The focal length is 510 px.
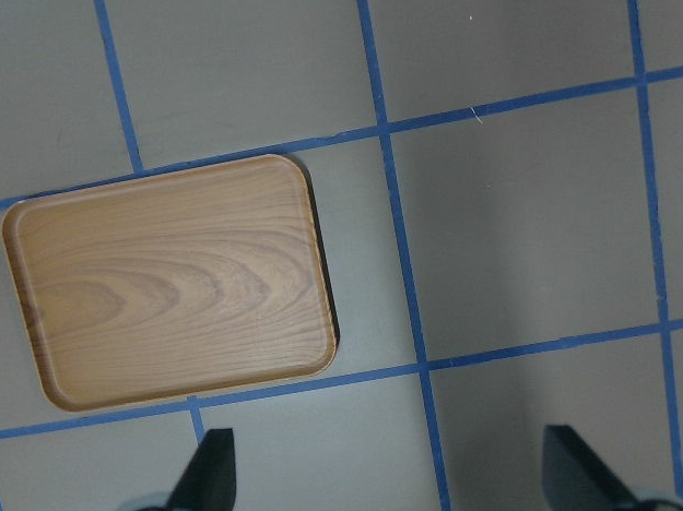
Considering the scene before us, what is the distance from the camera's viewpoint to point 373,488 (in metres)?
0.534

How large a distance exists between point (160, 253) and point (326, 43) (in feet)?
0.852

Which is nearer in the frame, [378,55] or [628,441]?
[378,55]

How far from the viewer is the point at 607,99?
1.535 feet

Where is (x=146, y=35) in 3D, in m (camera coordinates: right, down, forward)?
(-0.183, -0.208, 0.478)

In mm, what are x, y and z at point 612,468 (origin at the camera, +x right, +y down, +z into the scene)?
(281, 221, 518)

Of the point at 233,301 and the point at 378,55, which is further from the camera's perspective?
the point at 233,301

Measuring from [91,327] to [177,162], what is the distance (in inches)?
7.56

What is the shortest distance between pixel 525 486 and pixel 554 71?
0.418 meters

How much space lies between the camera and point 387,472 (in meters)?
0.530

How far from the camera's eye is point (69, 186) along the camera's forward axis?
50.1 cm

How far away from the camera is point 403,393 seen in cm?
51.7

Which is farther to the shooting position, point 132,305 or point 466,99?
point 132,305

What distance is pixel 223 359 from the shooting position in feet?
1.700

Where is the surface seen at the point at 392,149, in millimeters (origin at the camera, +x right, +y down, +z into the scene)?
(49, -102, 483)

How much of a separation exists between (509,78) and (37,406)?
0.582 meters

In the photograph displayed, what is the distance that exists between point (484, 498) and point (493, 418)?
0.090m

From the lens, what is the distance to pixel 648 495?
1.707 feet

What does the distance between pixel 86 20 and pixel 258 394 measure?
1.312 feet

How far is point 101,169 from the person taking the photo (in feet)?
1.633

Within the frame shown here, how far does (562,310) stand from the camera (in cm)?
49.8
